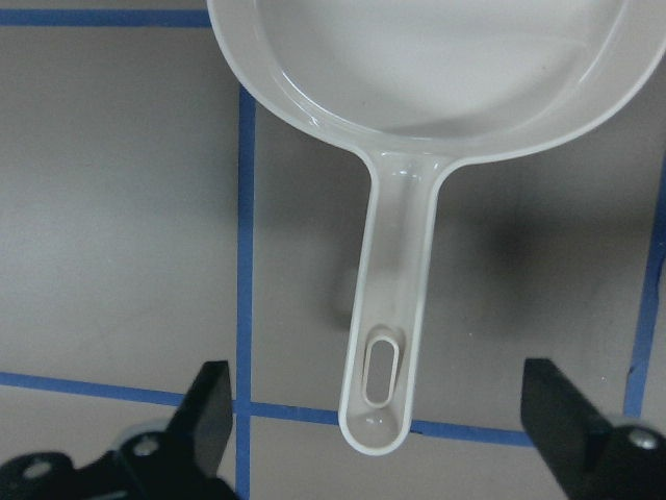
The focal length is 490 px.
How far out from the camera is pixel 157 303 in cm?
31.5

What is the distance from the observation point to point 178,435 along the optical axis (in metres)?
0.101

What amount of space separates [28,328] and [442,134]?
30.0 cm

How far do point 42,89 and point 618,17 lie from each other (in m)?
0.333

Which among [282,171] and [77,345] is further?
[77,345]

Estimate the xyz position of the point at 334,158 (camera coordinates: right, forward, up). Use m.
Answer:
(-0.004, 0.284, 0.052)

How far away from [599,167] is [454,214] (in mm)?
82

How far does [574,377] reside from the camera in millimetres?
290

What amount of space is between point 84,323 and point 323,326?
0.528 feet

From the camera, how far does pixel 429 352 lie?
0.298m

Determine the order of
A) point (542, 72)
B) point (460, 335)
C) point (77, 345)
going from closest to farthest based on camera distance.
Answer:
point (542, 72) < point (460, 335) < point (77, 345)

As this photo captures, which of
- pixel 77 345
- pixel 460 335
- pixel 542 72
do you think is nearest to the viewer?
pixel 542 72

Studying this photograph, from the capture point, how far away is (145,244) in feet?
1.012

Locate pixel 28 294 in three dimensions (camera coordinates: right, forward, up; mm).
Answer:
(-210, 326, -31)

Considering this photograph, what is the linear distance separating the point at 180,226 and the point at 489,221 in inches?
7.36

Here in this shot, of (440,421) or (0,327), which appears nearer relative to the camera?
(440,421)

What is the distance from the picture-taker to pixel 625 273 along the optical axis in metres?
0.276

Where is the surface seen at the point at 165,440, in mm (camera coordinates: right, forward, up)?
(-36, 99, -39)

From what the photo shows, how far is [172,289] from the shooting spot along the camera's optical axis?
12.27 inches

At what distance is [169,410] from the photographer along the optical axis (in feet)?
1.076

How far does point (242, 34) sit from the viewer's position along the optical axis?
242mm

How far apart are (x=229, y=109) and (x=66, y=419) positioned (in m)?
0.243
